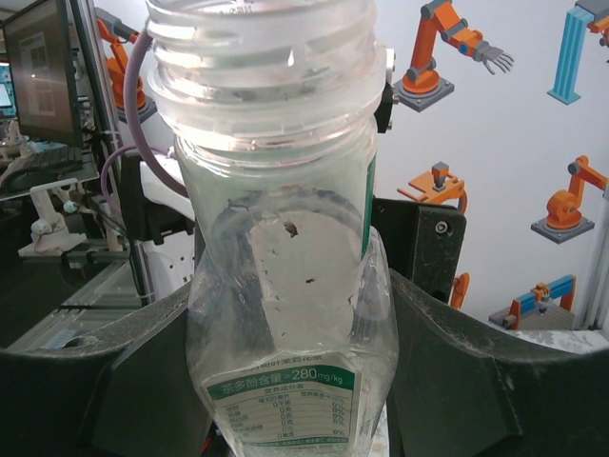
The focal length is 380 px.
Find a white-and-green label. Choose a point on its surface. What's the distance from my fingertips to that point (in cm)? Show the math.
Where the fingertips would meet: at (301, 275), depth ~ 14.9 cm
White-and-green label: at (292, 405), depth ~ 10.3 cm
Forward = object depth - fingertip depth = 10.3 - 14.9 = -4.6 cm
Right of the fingertips ~ -0.2 cm
Down from the fingertips ~ 3.0 cm
Total distance = sqrt(forward**2 + right**2 + down**2) = sqrt((-4.6)**2 + (-0.2)**2 + 3.0**2) = 5.5 cm
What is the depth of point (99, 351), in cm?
6.5
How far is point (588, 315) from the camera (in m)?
0.84
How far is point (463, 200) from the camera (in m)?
0.78
